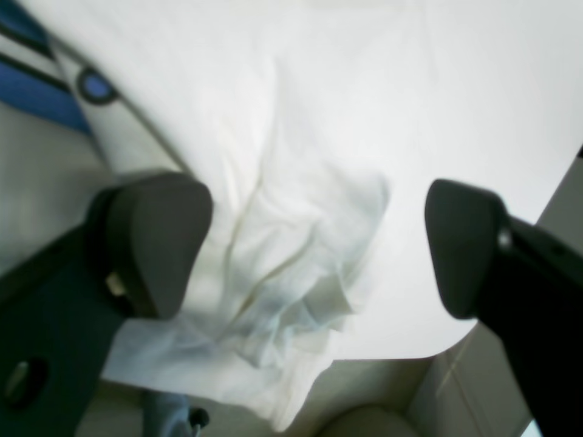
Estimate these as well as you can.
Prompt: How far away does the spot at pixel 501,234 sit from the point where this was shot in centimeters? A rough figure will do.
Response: 7 cm.

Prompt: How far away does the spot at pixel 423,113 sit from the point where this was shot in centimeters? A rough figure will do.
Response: 19 cm.

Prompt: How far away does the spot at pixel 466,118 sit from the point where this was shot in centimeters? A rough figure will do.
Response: 21 cm.

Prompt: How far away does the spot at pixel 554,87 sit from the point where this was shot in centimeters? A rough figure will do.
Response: 22 cm.

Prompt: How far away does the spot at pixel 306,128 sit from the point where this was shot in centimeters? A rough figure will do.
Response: 17 cm.

